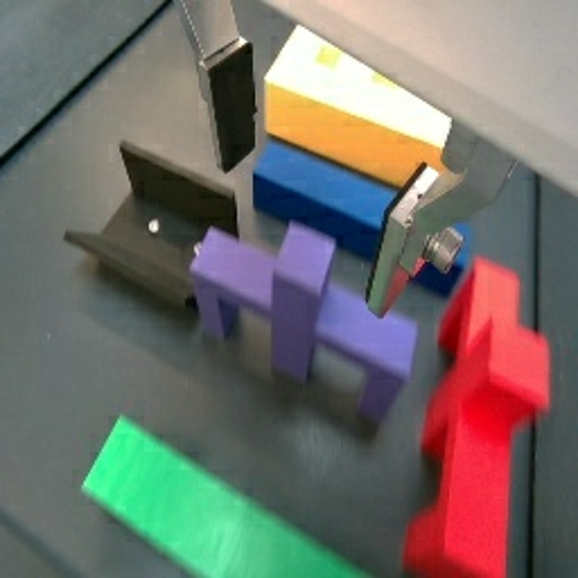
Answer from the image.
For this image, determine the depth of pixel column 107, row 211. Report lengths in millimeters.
approximately 354 millimeters
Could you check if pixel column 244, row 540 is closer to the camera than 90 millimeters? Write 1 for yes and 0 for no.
0
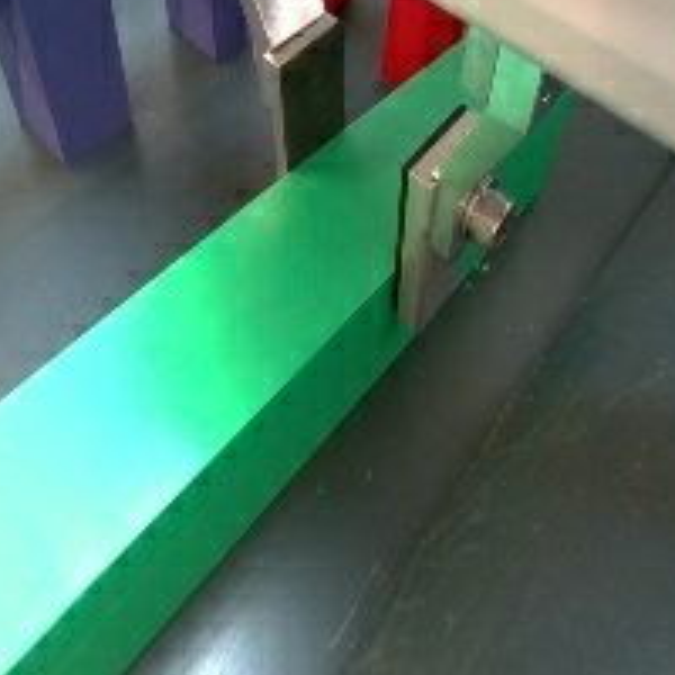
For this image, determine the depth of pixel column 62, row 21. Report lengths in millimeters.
approximately 163 millimeters
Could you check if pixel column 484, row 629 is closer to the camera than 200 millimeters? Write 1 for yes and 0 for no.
1
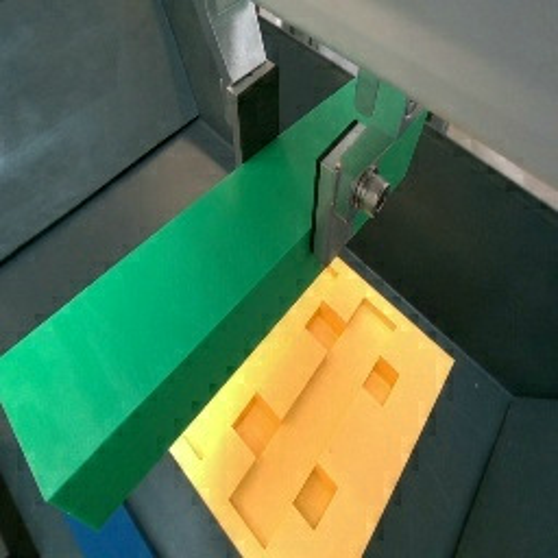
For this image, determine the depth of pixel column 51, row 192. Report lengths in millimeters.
approximately 450 millimeters
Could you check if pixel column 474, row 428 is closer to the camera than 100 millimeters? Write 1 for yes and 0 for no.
0
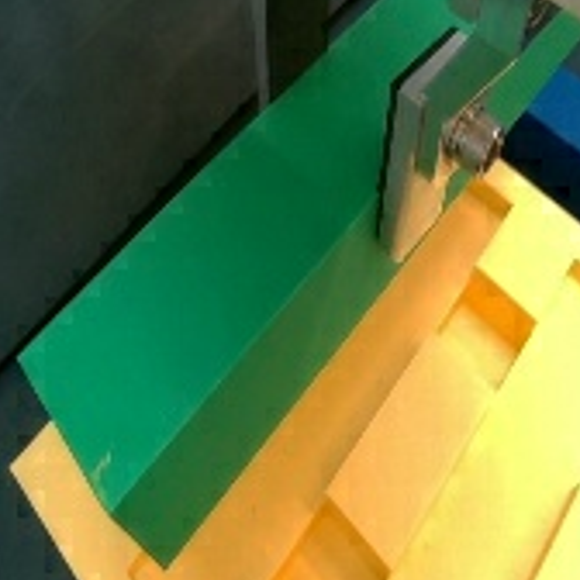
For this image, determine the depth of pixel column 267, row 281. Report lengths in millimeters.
approximately 120 millimeters
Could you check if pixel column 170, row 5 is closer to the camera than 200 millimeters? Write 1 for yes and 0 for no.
0
